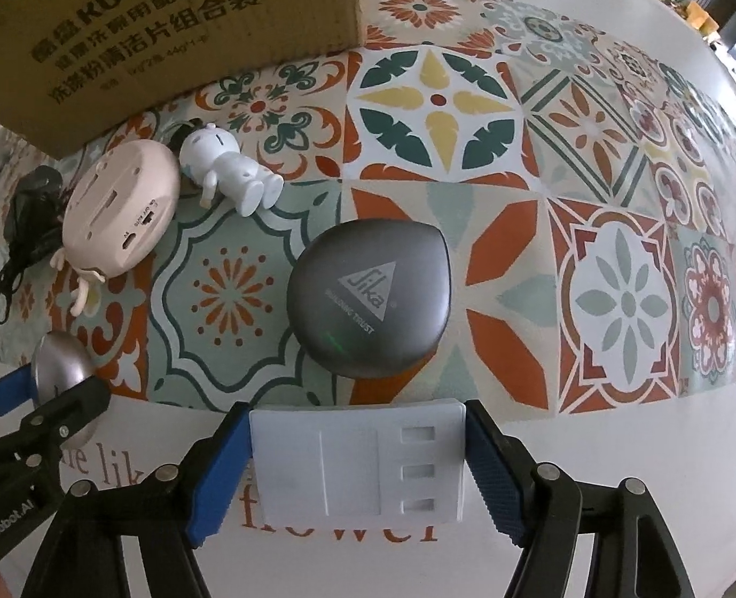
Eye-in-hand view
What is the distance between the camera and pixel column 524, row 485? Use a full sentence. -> In this image, the depth of pixel column 524, row 485 is roughly 0.063 meters.
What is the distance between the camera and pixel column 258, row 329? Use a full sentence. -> In this image, the depth of pixel column 258, row 329 is roughly 0.128 meters.
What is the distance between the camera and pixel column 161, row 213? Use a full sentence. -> In this image, the depth of pixel column 161, row 213 is roughly 0.114 meters.
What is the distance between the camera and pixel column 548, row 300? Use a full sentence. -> In this image, the depth of pixel column 548, row 300 is roughly 0.125 meters.
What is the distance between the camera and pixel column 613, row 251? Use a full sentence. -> In this image, the depth of pixel column 613, row 251 is roughly 0.127 meters.
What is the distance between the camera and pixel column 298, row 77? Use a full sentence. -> In this image, the depth of pixel column 298, row 77 is roughly 0.147 meters.
